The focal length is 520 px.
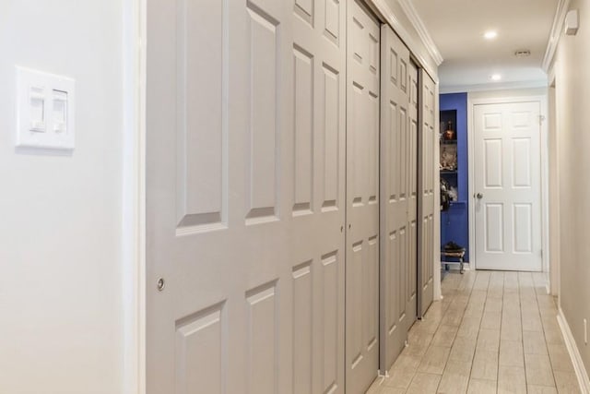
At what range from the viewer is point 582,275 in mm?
3008

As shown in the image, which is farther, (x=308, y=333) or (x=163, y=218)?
(x=308, y=333)

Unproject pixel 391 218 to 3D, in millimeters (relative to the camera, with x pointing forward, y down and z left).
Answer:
(3277, 133, -603)

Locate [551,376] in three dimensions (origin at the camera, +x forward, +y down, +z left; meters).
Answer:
(3.10, 1.06, -1.52)

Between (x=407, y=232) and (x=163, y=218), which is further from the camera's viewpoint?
(x=407, y=232)

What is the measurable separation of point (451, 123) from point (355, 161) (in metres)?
5.09

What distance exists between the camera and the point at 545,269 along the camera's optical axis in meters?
6.78

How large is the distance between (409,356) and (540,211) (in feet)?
13.9

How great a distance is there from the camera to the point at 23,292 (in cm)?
80

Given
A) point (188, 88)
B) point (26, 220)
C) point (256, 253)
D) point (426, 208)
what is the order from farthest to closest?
point (426, 208) → point (256, 253) → point (188, 88) → point (26, 220)

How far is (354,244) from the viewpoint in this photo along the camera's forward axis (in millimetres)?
2633

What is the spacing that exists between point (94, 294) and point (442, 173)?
22.6ft

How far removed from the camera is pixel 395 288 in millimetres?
3432

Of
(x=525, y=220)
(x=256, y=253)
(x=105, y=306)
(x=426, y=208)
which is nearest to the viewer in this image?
(x=105, y=306)

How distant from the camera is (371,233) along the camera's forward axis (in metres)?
2.94

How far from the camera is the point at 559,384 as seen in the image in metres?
2.97

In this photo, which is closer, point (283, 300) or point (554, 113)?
point (283, 300)

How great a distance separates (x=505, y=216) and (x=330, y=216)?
5.38 meters

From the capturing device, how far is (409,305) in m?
3.97

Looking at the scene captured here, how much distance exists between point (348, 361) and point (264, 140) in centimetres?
136

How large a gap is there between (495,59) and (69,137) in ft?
17.9

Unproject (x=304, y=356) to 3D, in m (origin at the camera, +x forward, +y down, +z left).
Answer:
(1.96, 0.60, -0.04)

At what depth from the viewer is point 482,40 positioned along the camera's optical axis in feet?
15.6
